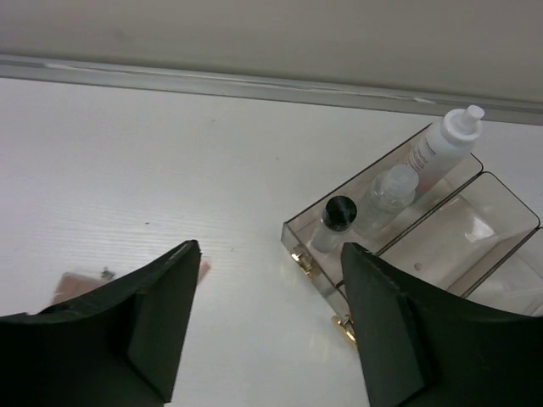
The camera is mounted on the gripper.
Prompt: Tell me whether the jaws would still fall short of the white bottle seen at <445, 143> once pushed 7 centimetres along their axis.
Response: yes

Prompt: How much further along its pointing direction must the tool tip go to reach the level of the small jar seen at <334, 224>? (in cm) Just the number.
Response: 10.4

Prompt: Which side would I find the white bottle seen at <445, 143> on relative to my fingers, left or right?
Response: right

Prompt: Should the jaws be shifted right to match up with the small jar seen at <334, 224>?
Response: yes

